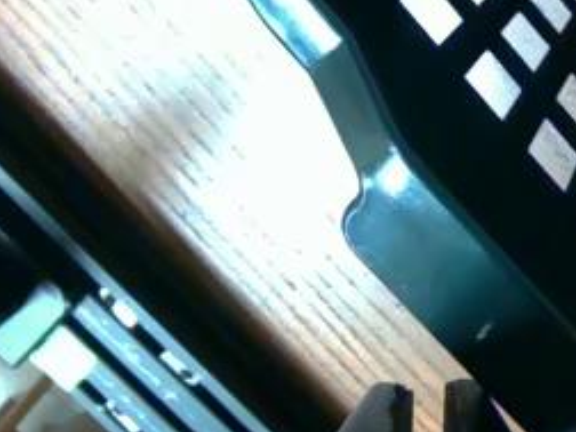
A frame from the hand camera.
The z-distance from the camera to the surface at (220, 421) is 23.8cm.
The range from the camera to the surface at (254, 101) is 19.5cm.
Comparing the surface at (254, 30) and the surface at (376, 362), the more distant object is the surface at (376, 362).
In this image, the depth of the surface at (241, 216) is roughly 21.7cm.
